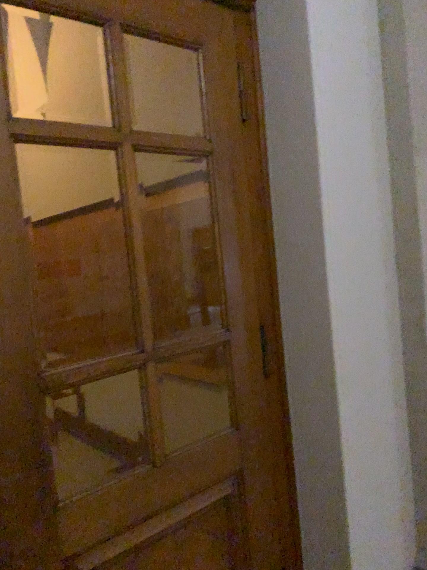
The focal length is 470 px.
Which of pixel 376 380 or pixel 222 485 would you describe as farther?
pixel 376 380

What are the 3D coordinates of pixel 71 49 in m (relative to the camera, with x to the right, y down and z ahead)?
(-1.24, -2.01, 4.12)

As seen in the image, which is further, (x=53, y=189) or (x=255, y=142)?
(x=53, y=189)

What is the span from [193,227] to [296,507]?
1739mm

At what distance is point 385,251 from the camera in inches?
80.6

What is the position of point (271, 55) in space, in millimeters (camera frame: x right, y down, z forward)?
(230, -873, 1847)

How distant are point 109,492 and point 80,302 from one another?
3.16 m

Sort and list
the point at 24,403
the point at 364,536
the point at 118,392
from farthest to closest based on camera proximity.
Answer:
1. the point at 118,392
2. the point at 364,536
3. the point at 24,403

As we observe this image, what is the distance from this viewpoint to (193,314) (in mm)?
3129

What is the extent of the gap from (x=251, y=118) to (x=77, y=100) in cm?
278

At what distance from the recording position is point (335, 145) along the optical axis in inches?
72.0

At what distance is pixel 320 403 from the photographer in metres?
1.85

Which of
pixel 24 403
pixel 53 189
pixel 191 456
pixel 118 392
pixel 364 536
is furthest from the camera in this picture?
pixel 53 189

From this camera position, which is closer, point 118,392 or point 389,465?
point 389,465

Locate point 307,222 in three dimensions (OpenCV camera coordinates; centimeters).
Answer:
(36, -21, 180)

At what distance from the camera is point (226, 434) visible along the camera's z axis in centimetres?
178

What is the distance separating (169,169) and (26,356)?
2266mm

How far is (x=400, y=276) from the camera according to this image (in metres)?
2.08

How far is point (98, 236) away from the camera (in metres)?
4.05

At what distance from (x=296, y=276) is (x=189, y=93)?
169 cm

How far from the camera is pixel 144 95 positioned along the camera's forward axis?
3.31 metres

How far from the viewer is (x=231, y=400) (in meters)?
1.79

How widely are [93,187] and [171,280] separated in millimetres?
1465
